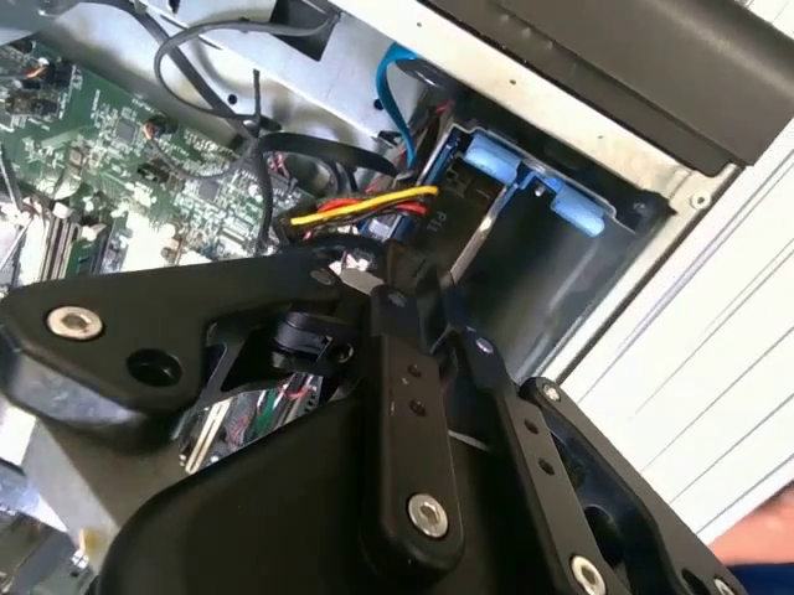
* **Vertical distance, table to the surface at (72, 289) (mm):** 246
